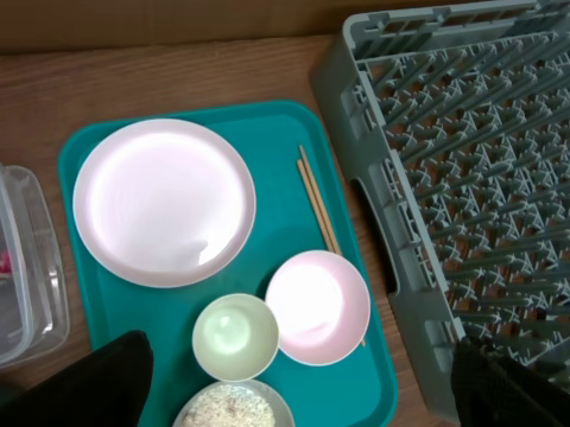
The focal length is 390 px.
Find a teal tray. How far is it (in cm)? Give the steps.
Location: (341, 395)
Edges: (79, 285), (352, 228)
Apparent size = sqrt((352 - 79)^2 + (285 - 228)^2) = 279 px
Real size: about 30.4 cm
Depth = focal length * real size / apparent size = 390 * 30.4 / 279 = 42.5 cm
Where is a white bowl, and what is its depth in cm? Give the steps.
Location: (235, 333)
Edges: (235, 294), (235, 381)
Apparent size = 381 - 294 = 87 px
Real size: about 7.5 cm
Depth = focal length * real size / apparent size = 390 * 7.5 / 87 = 33.6 cm
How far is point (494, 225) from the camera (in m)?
0.538
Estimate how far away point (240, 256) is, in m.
0.442
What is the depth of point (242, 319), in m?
0.355
